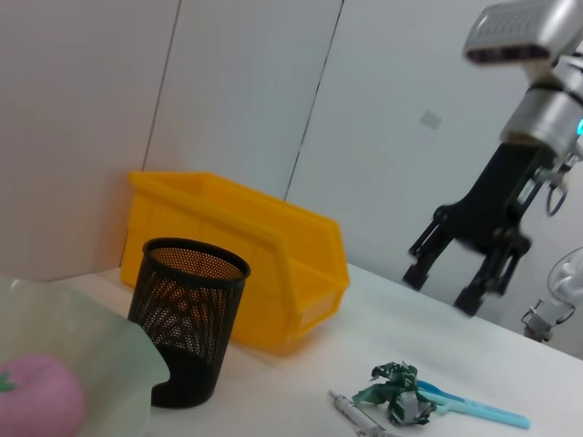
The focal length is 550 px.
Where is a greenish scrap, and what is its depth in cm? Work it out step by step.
Pixel: (410, 407)
Edges: (388, 415), (413, 366)
Size in pixels = √((413 - 388)² + (415 - 366)²) = 55 px
Real size ≈ 4.7 cm
Distance = focal length × real size / size in pixels = 550 × 4.7 / 55 = 47.0 cm
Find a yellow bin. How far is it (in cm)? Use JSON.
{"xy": [286, 287], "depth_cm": 48.8}
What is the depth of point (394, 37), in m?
0.880
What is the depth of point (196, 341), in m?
0.399
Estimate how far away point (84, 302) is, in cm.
40.6
